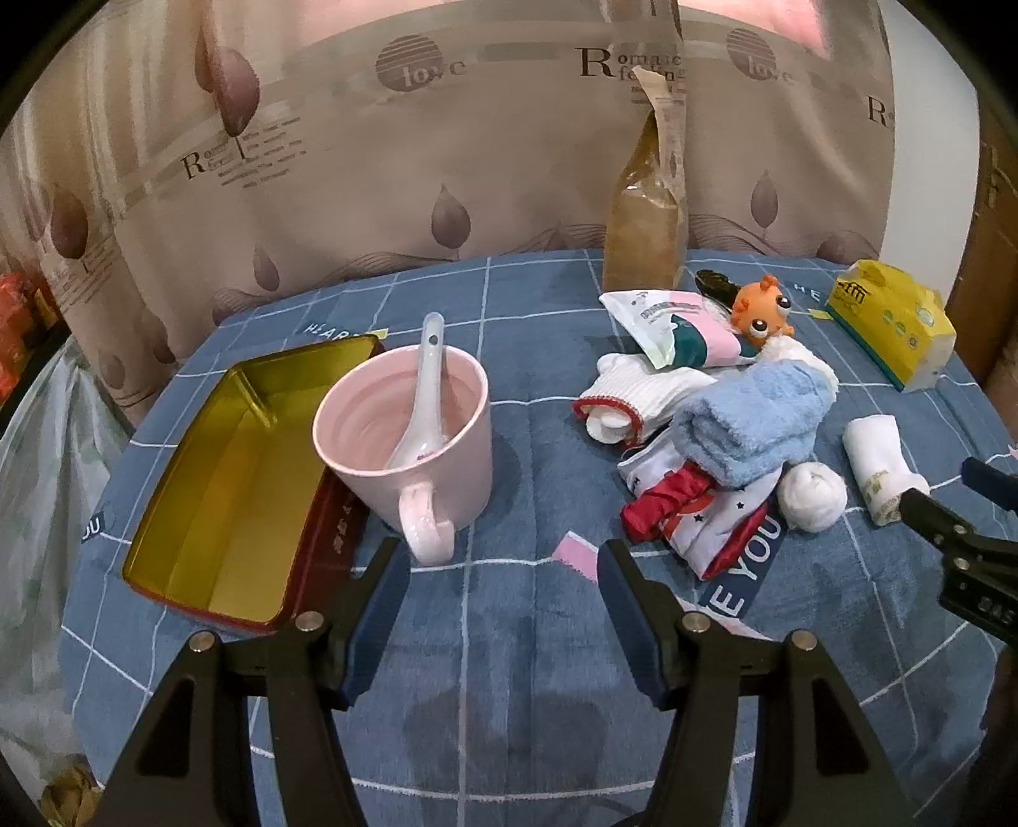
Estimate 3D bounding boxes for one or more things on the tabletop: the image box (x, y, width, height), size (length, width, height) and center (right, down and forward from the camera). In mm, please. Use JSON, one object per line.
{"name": "red and white cloth", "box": [618, 433, 163, 147], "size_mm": [85, 66, 31], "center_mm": [96, 48, 193]}
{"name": "pink mug", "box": [312, 345, 180, 221], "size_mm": [120, 92, 72], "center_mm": [-45, 23, 211]}

